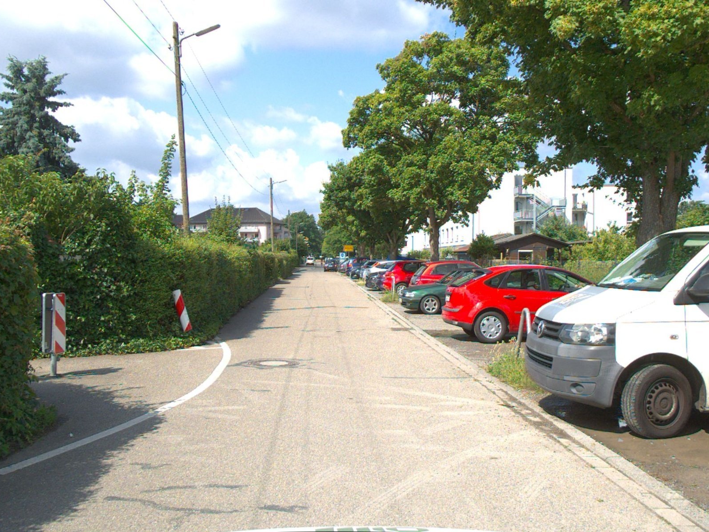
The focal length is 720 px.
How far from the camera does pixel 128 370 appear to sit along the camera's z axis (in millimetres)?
9799

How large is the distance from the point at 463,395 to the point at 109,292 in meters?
6.39

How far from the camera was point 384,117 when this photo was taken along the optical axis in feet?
82.3

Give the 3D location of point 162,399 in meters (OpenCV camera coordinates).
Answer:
(-2.11, 1.40, 7.83)

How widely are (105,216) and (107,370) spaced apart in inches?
113

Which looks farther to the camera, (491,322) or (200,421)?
(491,322)

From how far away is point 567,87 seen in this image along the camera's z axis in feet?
28.3

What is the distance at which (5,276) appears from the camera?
5.52 m

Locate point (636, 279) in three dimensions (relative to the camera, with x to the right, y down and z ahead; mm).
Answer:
(2846, 129, 7304)

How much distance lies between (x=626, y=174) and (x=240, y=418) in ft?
20.2

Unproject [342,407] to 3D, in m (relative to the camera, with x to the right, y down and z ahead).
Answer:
(-0.13, 1.43, 7.59)

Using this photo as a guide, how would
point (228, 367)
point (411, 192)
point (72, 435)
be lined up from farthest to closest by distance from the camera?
point (411, 192) > point (228, 367) > point (72, 435)

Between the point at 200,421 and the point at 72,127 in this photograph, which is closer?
the point at 200,421

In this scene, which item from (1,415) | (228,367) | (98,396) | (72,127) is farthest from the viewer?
(72,127)

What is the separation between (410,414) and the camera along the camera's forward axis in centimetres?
728

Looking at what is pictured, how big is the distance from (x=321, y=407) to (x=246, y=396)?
0.99 meters

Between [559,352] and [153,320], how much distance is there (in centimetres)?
779

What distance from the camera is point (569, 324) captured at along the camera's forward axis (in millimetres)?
6946

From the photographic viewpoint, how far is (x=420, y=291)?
69.9ft

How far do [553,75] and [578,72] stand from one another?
15.9 inches

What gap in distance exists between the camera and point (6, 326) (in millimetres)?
5612

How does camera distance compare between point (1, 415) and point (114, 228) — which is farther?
point (114, 228)

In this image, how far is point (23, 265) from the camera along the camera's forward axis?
5730mm
